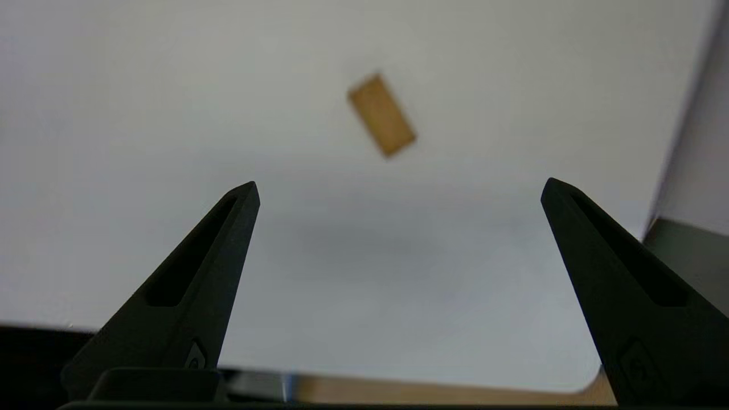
Operator: Roughly how far is the point at (x=429, y=239) from the point at (x=643, y=85) in the actual scene in mm?
Robot: 261
Operator: Estimate how far from the lens the point at (x=281, y=345) is. Answer in mm.
Robot: 373
Operator: Guess how far the point at (x=487, y=53) is from the lens. Answer in mm.
Robot: 344
Operator: The point at (x=524, y=91) — depth in mm?
Robot: 352
Operator: Could you tell me how far apart the point at (x=119, y=38) and the point at (x=524, y=91) really are in mm?
Robot: 371
Operator: Distance from the point at (x=6, y=219) to the point at (x=487, y=53) in mm?
Robot: 470
Operator: What is the depth value of the point at (x=6, y=219) in mm?
Robot: 335
